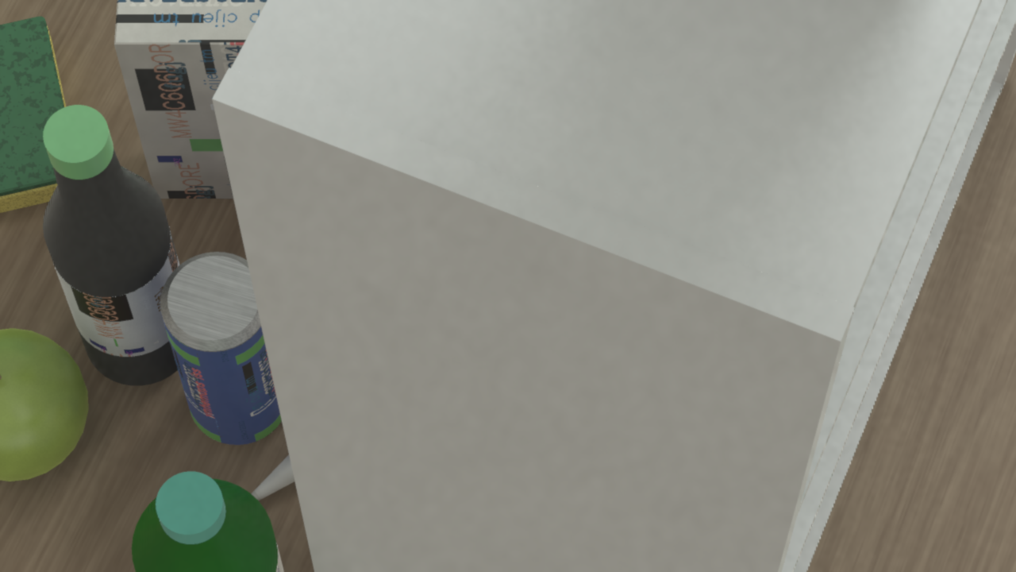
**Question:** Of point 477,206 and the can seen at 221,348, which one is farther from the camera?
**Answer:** The can seen at 221,348.

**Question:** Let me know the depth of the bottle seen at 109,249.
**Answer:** 1.30 meters.

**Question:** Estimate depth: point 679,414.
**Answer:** 0.92 meters.

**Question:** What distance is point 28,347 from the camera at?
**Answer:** 1.38 meters.

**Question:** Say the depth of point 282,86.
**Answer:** 0.86 meters.

